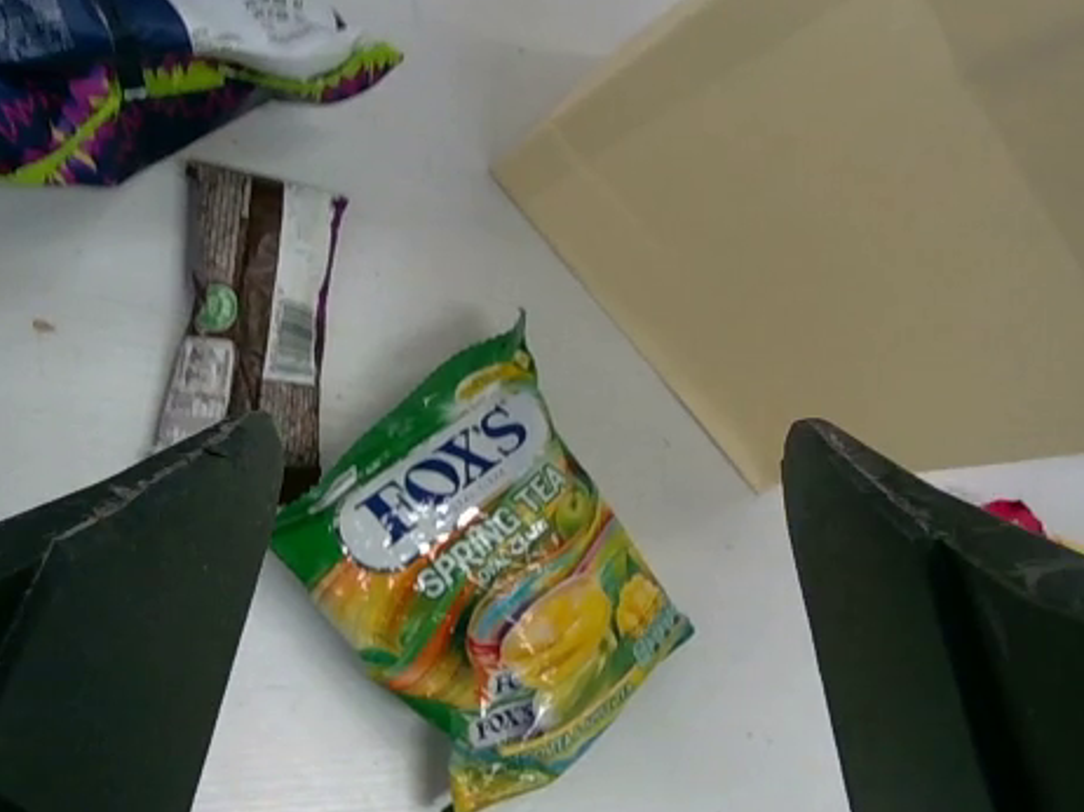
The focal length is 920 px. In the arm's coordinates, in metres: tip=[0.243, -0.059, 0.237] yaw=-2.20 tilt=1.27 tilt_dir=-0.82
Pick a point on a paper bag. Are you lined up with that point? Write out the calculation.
Paper bag: at (944, 188)
Going straight down, the gripper lands at: (220, 551)
Offset right in the picture ≈ 0.162 m
Offset up in the picture ≈ 0.102 m
Picture right, in the arm's axes = (cos(yaw), sin(yaw)) = (cos(-2.20), sin(-2.20)) = (-0.589, -0.808)
Picture up, in the arm's axes = (-sin(yaw), cos(yaw)) = (0.808, -0.589)
Move = offset right · picture right + offset up · picture up = 0.162 · (-0.589, -0.808) + 0.102 · (0.808, -0.589) = (-0.013, -0.191) m
Target = tip + move = (0.243, -0.059) + (-0.013, -0.191) = (0.230, -0.250) m
Length of the move = √((-0.013)² + (-0.191)²) = 0.191 m
Lined up (within 0.02 m)? 0.191 ≥ 0.02, so no
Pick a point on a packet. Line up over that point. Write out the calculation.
Packet: at (461, 547)
Going straight down, the gripper lands at: (220, 551)
Offset right in the picture ≈ 0.076 m
Offset up in the picture ≈ 0.002 m
Picture right, in the arm's axes = (cos(yaw), sin(yaw)) = (cos(-2.20), sin(-2.20)) = (-0.589, -0.808)
Picture up, in the arm's axes = (-sin(yaw), cos(yaw)) = (0.808, -0.589)
Move = offset right · picture right + offset up · picture up = 0.076 · (-0.589, -0.808) + 0.002 · (0.808, -0.589) = (-0.043, -0.063) m
Target = tip + move = (0.243, -0.059) + (-0.043, -0.063) = (0.200, -0.122) m
Length of the move = √((-0.043)² + (-0.063)²) = 0.076 m
Lined up already (within 0.02 m)? 0.076 ≥ 0.02, so no
